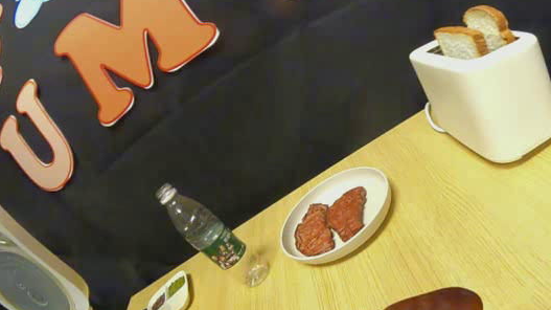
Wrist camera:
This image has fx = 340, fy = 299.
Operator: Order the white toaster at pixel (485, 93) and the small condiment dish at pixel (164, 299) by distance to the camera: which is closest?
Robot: The white toaster
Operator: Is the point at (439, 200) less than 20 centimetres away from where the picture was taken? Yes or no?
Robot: No
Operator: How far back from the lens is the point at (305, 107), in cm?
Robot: Approximately 76 centimetres
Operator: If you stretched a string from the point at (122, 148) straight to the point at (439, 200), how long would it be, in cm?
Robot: Approximately 74 centimetres
